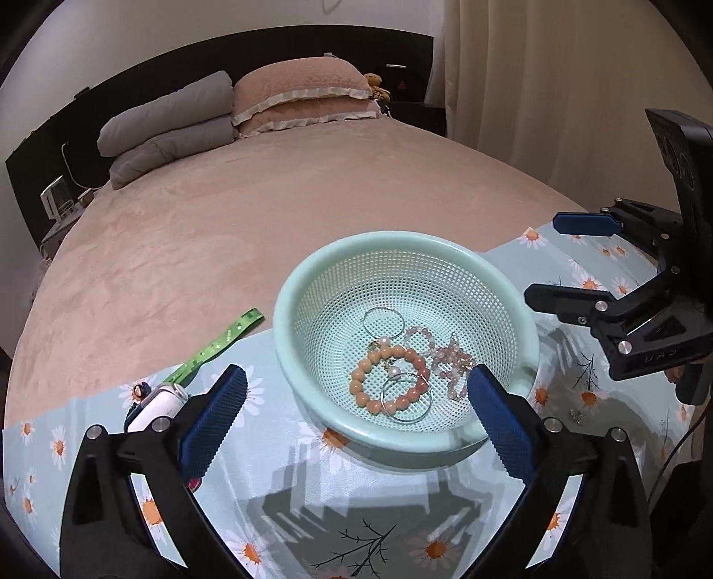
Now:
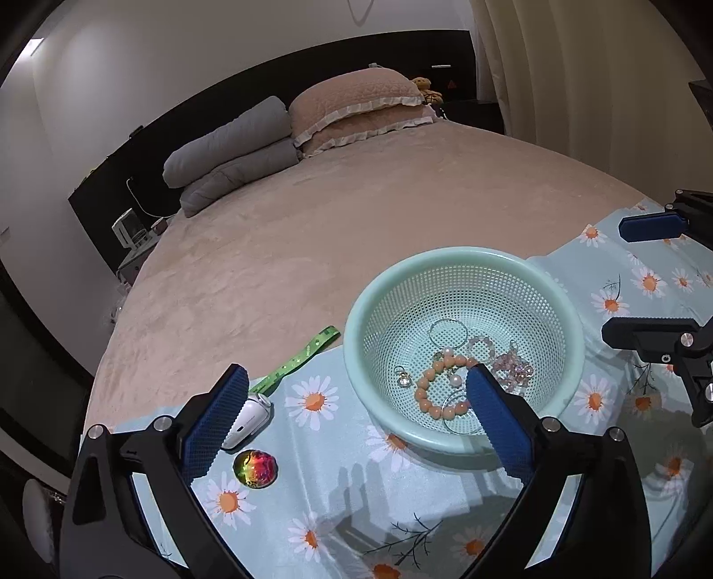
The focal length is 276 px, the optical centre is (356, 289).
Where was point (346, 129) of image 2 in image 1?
[287, 113]
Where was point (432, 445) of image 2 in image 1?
[380, 443]
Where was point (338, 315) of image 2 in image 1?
[261, 298]
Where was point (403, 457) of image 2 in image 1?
[342, 457]
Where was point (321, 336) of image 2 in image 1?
[244, 319]
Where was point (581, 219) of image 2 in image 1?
[521, 222]
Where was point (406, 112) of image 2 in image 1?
[351, 104]
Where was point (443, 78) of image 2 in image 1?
[395, 78]
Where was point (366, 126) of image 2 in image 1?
[308, 113]
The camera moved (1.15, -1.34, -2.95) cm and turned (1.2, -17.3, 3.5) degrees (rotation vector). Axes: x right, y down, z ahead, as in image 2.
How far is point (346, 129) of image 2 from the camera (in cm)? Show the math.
In image 1: (287, 113)
Lens distortion: too large to triangulate
Estimated depth ≈ 113.0 cm
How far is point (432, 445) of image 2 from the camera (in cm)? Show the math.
In image 1: (380, 443)
Lens distortion: too large to triangulate
Estimated depth ≈ 14.8 cm
